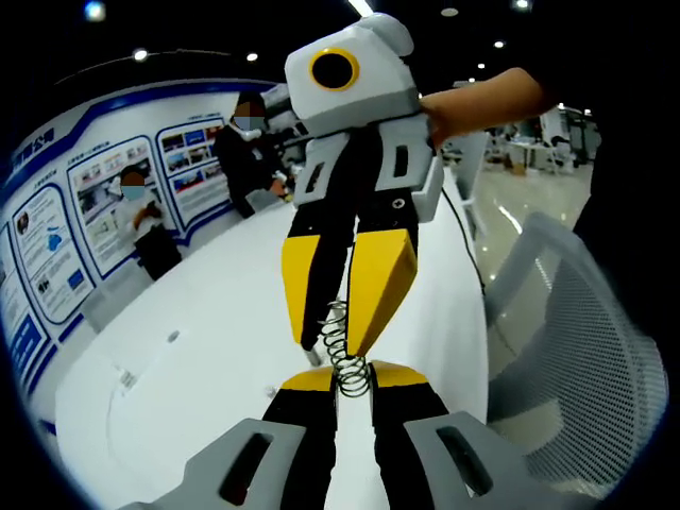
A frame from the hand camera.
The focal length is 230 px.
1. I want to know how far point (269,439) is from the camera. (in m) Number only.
0.05
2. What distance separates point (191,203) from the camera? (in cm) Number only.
188
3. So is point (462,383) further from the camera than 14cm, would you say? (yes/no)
Yes
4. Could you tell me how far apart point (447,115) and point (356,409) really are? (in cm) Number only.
33
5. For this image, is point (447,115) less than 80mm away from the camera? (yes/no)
No
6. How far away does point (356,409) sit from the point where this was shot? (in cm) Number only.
22
